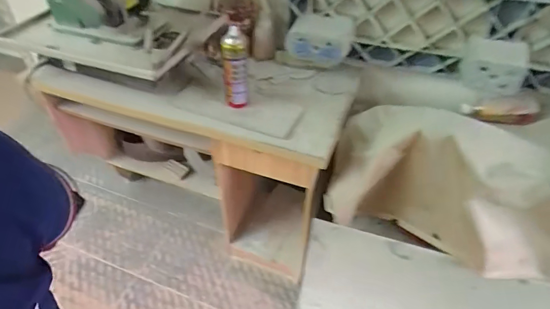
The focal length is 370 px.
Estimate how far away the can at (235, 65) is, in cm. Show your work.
Endpoints: (234, 22), (235, 108)
Real span ≈ 22.6 cm
Span in pixels = sqrt((235 - 234)^2 + (108 - 22)^2) = 86 px
Depth = focal length * real span / span in pixels = 370 * 22.6 / 86 = 97.2 cm
